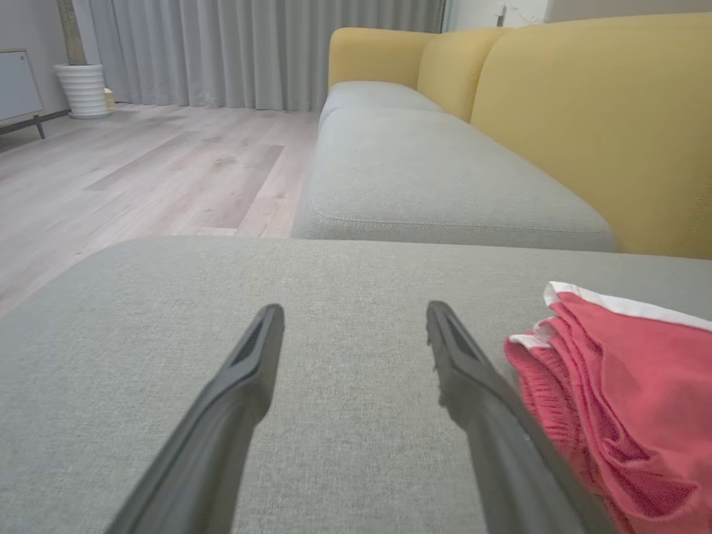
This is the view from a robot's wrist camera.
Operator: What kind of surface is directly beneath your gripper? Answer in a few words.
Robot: A grey sofa cushion
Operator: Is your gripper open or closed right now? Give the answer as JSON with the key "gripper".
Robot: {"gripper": "open"}
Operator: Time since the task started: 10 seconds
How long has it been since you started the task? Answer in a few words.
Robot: 10 seconds
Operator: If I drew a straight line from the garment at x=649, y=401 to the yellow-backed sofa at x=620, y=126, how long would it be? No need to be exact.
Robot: The yellow-backed sofa at x=620, y=126 lies at a distance from the garment at x=649, y=401 of about 711 millimeters.
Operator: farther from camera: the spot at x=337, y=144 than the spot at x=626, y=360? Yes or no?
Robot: Yes
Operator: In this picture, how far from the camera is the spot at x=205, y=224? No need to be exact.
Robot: In camera coordinates, the spot at x=205, y=224 has a depth of 1294 millimeters.
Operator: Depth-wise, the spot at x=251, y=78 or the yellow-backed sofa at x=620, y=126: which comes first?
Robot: In the comparison between the spot at x=251, y=78 and the yellow-backed sofa at x=620, y=126, the closer to the camera is the yellow-backed sofa at x=620, y=126.
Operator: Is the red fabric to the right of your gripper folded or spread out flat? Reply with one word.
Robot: Folded
